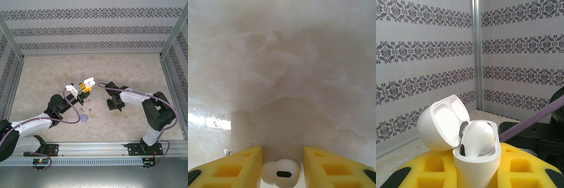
Prompt: Find the distance between the open white case located at [478, 166] and the camera. [inches]
Response: 2.3

Prompt: Find the distance between the spot at pixel [540, 88] and the camera. [inches]
Response: 26.5

Prompt: Find the distance between the spot at pixel [450, 158] and the camera. [inches]
Response: 2.7

Prompt: Find the distance between the spot at pixel [445, 55] and the camera. [inches]
Response: 28.0

